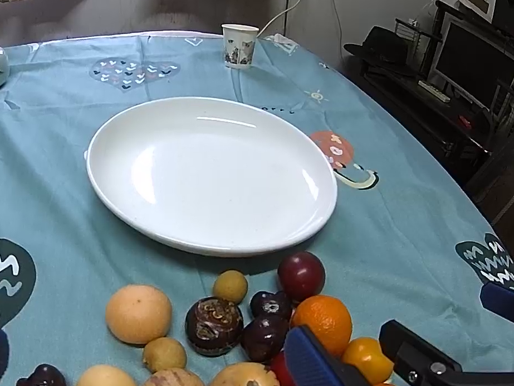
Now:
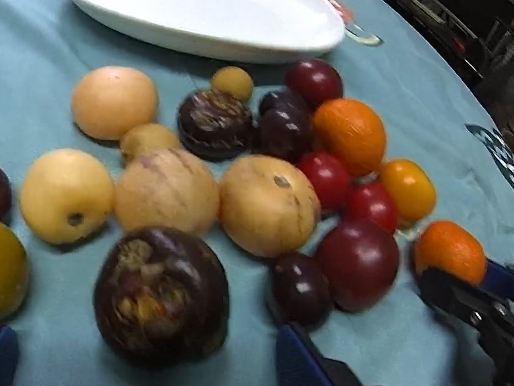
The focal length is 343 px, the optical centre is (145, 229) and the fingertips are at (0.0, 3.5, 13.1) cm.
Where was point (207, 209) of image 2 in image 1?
out of view
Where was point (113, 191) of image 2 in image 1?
out of view
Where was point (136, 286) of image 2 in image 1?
out of view
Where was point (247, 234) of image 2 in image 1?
out of view
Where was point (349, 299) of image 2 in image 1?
out of view
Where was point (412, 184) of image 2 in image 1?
[369, 361]
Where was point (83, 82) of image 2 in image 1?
[113, 300]
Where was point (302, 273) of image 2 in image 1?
out of view
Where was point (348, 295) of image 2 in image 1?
out of view
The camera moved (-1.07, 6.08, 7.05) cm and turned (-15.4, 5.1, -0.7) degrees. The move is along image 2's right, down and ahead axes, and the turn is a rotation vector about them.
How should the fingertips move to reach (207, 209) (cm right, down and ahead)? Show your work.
Match in image 1: out of view, so can't triangulate
Estimated depth ≈ 12.4 cm
Right of the camera = (x - centre x) × depth / focal length = (207 - 145) × 12.4 / 343 = 2.2 cm
Down from the camera = (y - centre y) × depth / focal length = (209 - 229) × 12.4 / 343 = -0.7 cm
From the fingertips = (right, down, depth) - fingertips = (2.2, -0.7, 12.4) - (0.0, 3.5, 13.1) = (2.2, -4.2, -0.7) cm
If I closed now, would that point be between the fingertips? no
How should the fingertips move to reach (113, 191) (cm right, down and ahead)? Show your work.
Match in image 1: out of view, so can't triangulate
Estimated depth ≈ 13.2 cm
Right of the camera = (x - centre x) × depth / focal length = (113 - 145) × 13.2 / 343 = -1.2 cm
Down from the camera = (y - centre y) × depth / focal length = (191 - 229) × 13.2 / 343 = -1.5 cm
From the fingertips = (right, down, depth) - fingertips = (-1.2, -1.5, 13.2) - (0.0, 3.5, 13.1) = (-1.2, -5.0, 0.1) cm
If I closed now, would that point be between the fingertips? no
